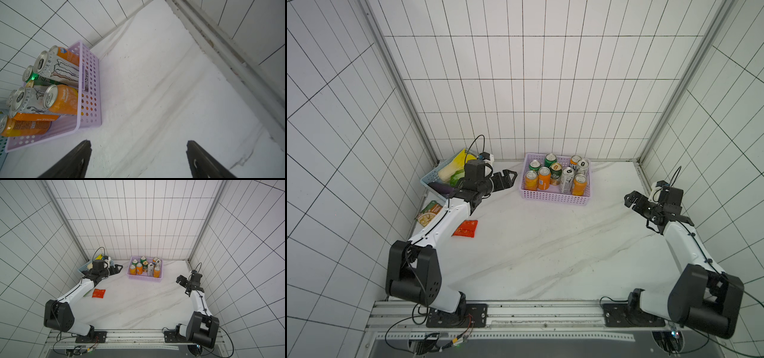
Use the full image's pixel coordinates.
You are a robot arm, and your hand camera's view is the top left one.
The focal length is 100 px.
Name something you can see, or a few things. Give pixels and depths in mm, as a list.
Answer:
- bare white tabletop [162,95]: 242 mm
- lilac basket [90,95]: 285 mm

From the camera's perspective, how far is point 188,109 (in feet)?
0.696

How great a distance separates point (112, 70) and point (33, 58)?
399 mm

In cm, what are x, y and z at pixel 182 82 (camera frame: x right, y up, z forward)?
(10.2, 1.4, 23.2)

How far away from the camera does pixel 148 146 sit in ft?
0.728

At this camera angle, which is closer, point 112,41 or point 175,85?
point 175,85

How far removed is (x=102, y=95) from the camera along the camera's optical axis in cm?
32.0

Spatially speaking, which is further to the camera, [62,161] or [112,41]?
[112,41]

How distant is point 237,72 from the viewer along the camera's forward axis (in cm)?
20.3

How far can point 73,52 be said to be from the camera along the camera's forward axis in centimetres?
34.0

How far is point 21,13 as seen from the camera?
0.313 metres

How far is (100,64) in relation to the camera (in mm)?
369

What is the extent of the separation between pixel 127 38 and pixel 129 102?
21.4 centimetres

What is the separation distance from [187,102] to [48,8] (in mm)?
482

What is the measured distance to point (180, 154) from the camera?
0.640 feet

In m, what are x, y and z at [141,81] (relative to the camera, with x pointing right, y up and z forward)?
(0.008, 0.021, 0.276)

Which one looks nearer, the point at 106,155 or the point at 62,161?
the point at 62,161

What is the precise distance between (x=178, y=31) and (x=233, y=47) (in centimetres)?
13.2
